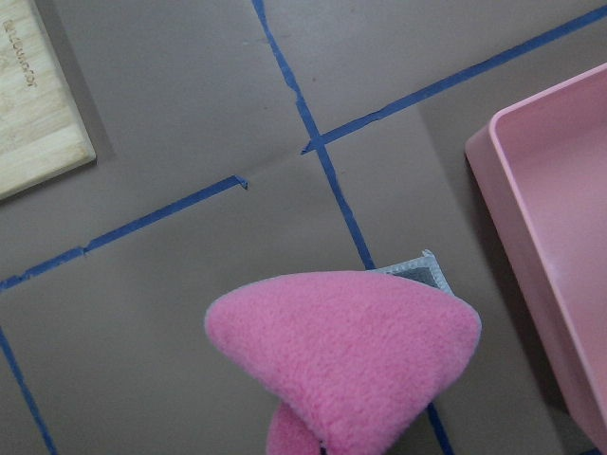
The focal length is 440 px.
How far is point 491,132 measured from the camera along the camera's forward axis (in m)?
0.343

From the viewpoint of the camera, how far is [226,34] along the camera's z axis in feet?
1.486

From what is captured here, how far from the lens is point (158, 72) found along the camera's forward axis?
0.458m

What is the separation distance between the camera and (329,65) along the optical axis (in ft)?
1.478

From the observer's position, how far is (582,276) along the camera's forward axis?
0.439 meters

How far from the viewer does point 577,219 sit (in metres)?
0.443

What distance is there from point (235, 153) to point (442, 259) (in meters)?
0.240

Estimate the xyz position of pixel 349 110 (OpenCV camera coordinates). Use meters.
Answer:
(0.046, -0.119, 0.452)

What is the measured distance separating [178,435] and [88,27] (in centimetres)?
44.7

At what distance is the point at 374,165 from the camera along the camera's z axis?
0.453m

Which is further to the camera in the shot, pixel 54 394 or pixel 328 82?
pixel 54 394

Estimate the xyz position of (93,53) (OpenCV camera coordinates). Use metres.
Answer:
(-0.222, -0.181, 0.459)

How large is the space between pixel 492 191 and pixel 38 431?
0.539 m

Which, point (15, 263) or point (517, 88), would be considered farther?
point (15, 263)

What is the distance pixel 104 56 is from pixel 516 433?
0.582 m

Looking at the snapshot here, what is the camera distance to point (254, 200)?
46.0 centimetres

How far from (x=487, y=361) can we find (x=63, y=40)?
55.4cm

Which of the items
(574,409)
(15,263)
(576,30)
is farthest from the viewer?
(15,263)

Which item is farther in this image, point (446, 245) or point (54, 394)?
point (54, 394)

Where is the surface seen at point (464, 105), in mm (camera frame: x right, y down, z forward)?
(163, -123, 447)

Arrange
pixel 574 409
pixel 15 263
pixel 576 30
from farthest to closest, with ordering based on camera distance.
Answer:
pixel 15 263
pixel 576 30
pixel 574 409

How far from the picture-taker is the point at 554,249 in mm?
442

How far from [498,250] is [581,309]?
98 mm
